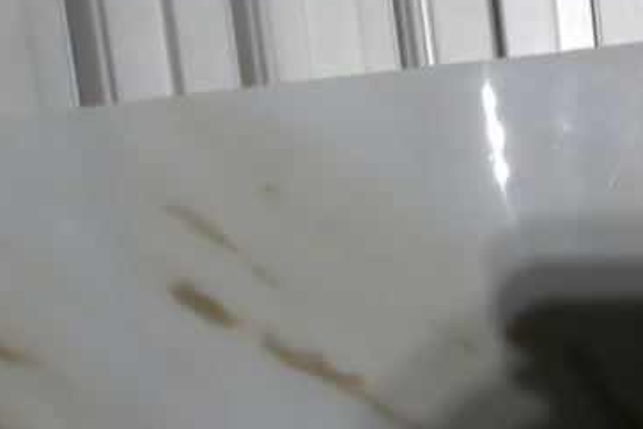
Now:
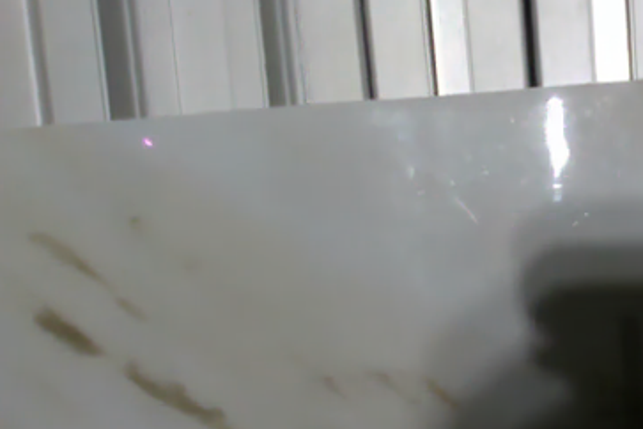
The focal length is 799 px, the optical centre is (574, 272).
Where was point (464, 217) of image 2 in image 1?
[596, 171]
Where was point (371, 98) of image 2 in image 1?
[499, 56]
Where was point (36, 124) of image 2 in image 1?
[169, 92]
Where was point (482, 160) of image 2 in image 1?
[612, 113]
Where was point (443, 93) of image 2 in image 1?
[566, 46]
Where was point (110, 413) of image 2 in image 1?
[249, 384]
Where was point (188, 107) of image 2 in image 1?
[318, 72]
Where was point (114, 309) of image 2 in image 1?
[250, 278]
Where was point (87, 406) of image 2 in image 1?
[225, 378]
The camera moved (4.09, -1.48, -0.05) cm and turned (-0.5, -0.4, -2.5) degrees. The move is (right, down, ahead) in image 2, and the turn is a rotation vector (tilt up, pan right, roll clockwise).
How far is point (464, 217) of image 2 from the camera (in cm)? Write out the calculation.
Match in image 1: (596, 171)
Lens distortion: small
With the camera's turn undone = (596, 171) rotated by (0.5, 0.4, 2.5) degrees = (606, 165)
Parallax in x = 606 - 464 = 142 px
Pixels from centre = 606 - 574 = 32 px
Depth = (focal length · move right - pixels from centre · move ahead) / parallax = (799 · 4.09 - 32 · (-0.05)) / 142 = (3267.91 - (-1.6)) / 142 = 3269.51 / 142 = 23.0 cm
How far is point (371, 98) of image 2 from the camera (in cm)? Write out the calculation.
Match in image 1: (499, 56)
Lens distortion: small
With the camera's turn undone = (499, 56) rotated by (0.5, 0.4, 2.5) degrees = (514, 46)
Parallax in x = 514 - 371 = 143 px
Pixels from centre = 514 - 574 = -60 px
Depth = (focal length · move right - pixels from centre · move ahead) / parallax = (799 · 4.09 - (-60) · (-0.05)) / 143 = (3267.91 - 3) / 143 = 3264.91 / 143 = 22.8 cm
